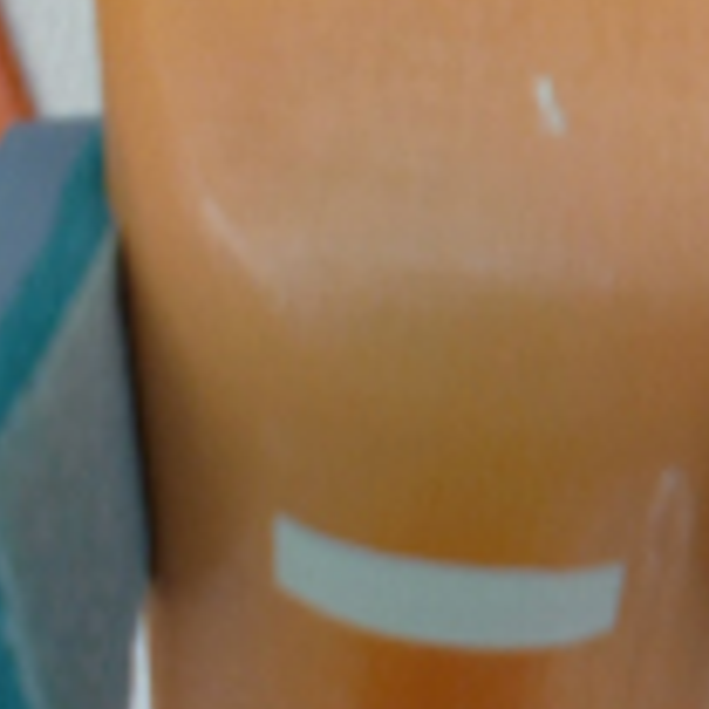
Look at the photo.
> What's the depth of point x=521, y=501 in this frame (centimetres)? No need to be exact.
About 6cm from the camera.
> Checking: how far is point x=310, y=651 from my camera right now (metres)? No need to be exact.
Its depth is about 0.06m.
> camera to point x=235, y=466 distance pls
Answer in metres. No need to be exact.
Looks like 0.06m.
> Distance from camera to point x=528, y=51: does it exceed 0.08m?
no
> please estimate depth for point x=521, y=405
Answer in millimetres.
Looks like 53mm.
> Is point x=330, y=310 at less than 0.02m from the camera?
no
